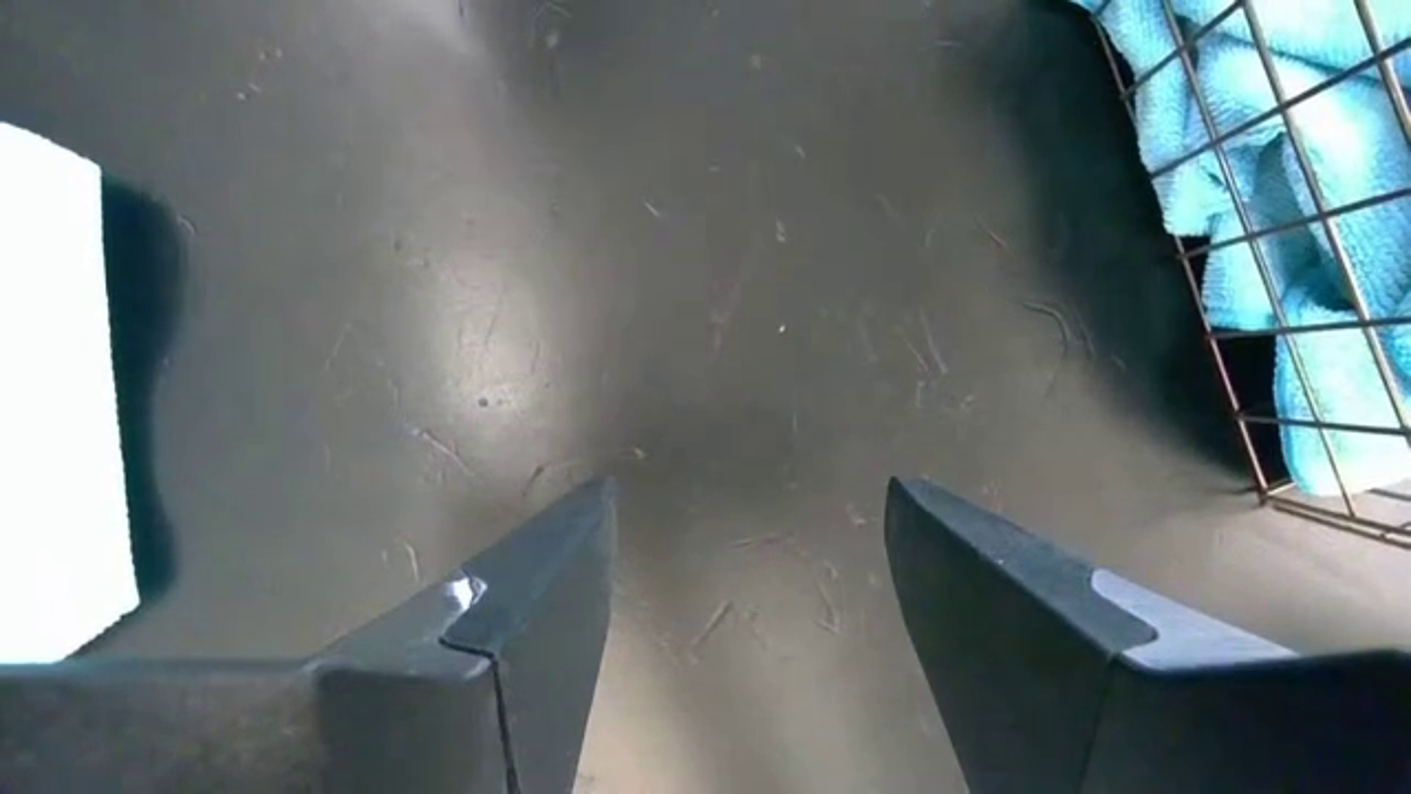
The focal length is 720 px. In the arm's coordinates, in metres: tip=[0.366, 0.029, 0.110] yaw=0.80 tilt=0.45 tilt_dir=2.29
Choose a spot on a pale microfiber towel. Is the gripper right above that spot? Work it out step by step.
Pale microfiber towel: pixel (67, 550)
Where the gripper would land: (722, 487)
Error right in the picture ≈ -0.174 m
Error up in the picture ≈ -0.017 m
Picture right, in the arm's axes = (cos(yaw), sin(yaw)) = (cos(0.80), sin(0.80)) = (0.697, 0.717)
Picture up, in the arm's axes = (-sin(yaw), cos(yaw)) = (-0.717, 0.697)
Move = error right · picture right + error up · picture up = -0.174 · (0.697, 0.717) + (-0.017) · (-0.717, 0.697) = (-0.109, -0.137) m
Goal = tip + move = (0.366, 0.029) + (-0.109, -0.137) = (0.257, -0.108) m
Distance to move = √((-0.109)² + (-0.137)²) = 0.175 m
Lined up (within 0.02 m)? 0.175 ≥ 0.02, so no
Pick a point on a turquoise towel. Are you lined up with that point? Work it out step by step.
Turquoise towel: pixel (1345, 120)
Where the gripper would land: (722, 487)
Error right in the picture ≈ 0.146 m
Error up in the picture ≈ 0.091 m
Picture right, in the arm's axes = (cos(yaw), sin(yaw)) = (cos(0.80), sin(0.80)) = (0.697, 0.717)
Picture up, in the arm's axes = (-sin(yaw), cos(yaw)) = (-0.717, 0.697)
Move = error right · picture right + error up · picture up = 0.146 · (0.697, 0.717) + 0.091 · (-0.717, 0.697) = (0.037, 0.168) m
Goal = tip + move = (0.366, 0.029) + (0.037, 0.168) = (0.403, 0.197) m
Distance to move = √(0.037² + 0.168²) = 0.172 m
Lined up (within 0.02 m)? 0.172 ≥ 0.02, so no
